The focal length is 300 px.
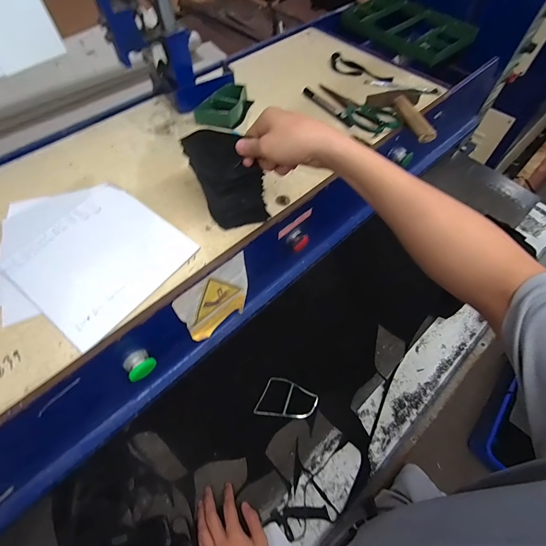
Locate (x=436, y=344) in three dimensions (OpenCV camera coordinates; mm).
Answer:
(383, 168, 710)

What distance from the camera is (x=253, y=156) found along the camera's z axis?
0.392 metres

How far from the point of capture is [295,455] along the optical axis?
1.864 feet

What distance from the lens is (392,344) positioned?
0.679 meters

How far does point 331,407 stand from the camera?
69.3 centimetres

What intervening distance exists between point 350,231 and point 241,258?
1.170 feet

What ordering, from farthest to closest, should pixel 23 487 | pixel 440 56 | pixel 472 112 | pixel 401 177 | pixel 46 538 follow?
pixel 472 112 > pixel 440 56 > pixel 46 538 > pixel 23 487 > pixel 401 177

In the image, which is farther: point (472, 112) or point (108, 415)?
point (472, 112)

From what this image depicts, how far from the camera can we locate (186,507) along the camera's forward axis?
527mm

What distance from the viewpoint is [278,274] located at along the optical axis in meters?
0.631

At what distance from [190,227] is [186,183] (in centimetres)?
10.1

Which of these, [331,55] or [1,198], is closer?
[1,198]

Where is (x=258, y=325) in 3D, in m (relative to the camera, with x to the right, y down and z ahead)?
(-0.036, 0.128, 0.743)

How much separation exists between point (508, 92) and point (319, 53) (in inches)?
44.25

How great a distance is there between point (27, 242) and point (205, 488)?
498 millimetres

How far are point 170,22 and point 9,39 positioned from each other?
0.775 ft

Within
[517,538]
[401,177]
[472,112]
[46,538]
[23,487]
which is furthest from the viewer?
[472,112]

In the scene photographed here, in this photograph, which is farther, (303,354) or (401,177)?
(303,354)

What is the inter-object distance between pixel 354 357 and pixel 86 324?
1.821 feet

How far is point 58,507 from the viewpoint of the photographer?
519mm

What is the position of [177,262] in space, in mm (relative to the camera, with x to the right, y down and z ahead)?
(-138, -15, 441)

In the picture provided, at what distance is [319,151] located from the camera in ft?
1.101

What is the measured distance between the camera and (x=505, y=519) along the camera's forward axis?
0.810ft
